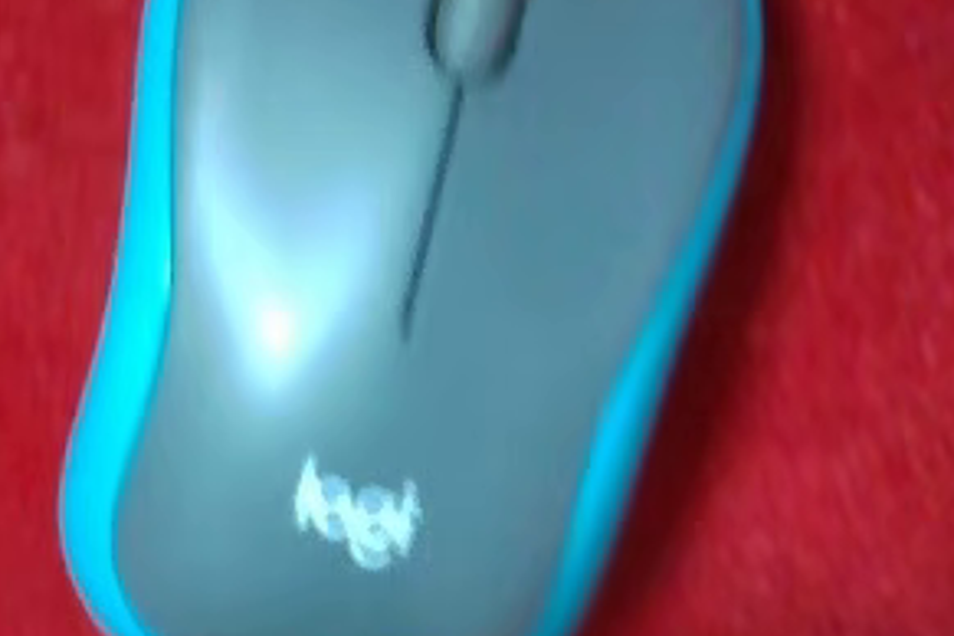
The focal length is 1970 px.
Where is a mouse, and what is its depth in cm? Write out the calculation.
Pixel: (454, 34)
Edges: (128, 177), (688, 317)
Apparent size = √((688 − 128)² + (317 − 177)²) = 577 px
Real size ≈ 5.5 cm
Depth = focal length × real size / apparent size = 1970 × 5.5 / 577 = 18.8 cm
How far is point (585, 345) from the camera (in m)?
0.183
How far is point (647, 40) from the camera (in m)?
0.184
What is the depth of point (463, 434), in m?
0.181
